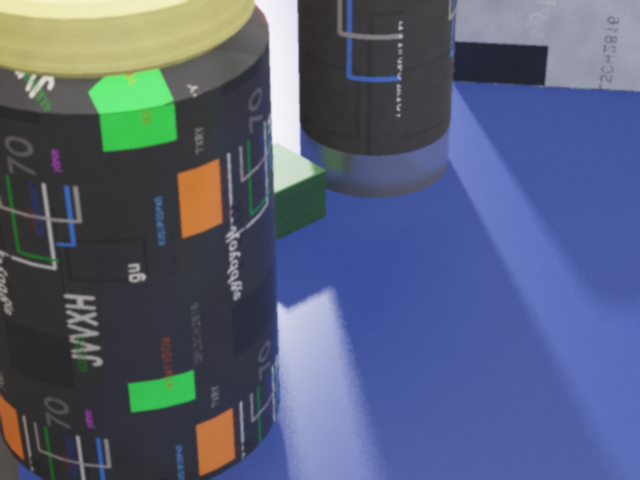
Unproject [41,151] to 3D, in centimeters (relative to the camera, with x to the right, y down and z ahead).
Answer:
(-5.3, -1.7, 26.4)

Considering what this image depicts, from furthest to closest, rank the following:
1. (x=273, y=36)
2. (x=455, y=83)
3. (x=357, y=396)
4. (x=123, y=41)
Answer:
(x=273, y=36), (x=455, y=83), (x=357, y=396), (x=123, y=41)

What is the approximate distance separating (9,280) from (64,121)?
0.04m

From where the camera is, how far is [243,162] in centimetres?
28.2

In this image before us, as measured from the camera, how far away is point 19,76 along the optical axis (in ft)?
0.86

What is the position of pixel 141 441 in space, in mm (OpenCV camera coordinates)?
(-39, 44, 303)

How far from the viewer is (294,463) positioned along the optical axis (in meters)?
0.33

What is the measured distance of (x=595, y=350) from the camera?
0.36 metres

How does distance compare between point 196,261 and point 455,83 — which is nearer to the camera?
point 196,261

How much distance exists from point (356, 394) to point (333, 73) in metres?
0.10

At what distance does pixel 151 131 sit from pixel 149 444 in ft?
0.25

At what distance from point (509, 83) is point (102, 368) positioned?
0.24 meters

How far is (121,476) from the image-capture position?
309 mm

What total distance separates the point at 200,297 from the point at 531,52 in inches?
8.96

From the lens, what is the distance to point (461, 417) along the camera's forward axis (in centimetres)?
34.3

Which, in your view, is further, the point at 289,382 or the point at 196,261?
the point at 289,382

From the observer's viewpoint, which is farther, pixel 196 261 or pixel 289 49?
pixel 289 49

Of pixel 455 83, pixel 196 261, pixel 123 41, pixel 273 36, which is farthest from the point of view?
pixel 273 36

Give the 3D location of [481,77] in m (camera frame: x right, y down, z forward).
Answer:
(0.056, -0.057, 0.488)

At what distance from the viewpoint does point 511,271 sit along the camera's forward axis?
1.295ft

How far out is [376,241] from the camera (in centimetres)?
40.8

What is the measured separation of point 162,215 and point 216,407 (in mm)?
54

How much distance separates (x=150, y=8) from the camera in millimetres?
253
